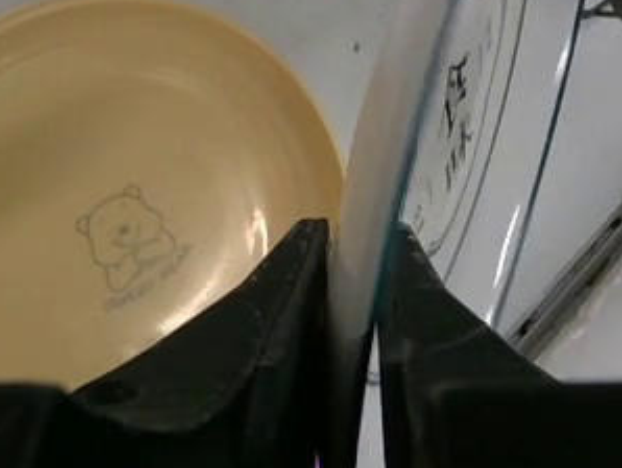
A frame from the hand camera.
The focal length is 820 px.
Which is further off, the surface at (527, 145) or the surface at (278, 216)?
surface at (278, 216)
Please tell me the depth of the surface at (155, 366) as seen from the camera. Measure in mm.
85
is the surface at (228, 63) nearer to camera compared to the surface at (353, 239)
Nope.
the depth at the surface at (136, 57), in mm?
337
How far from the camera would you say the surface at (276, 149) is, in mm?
379
